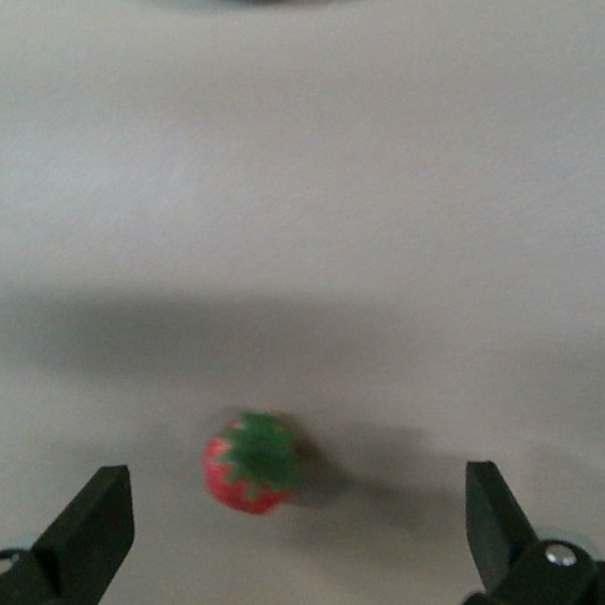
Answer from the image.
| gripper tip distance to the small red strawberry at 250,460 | 33 millimetres |
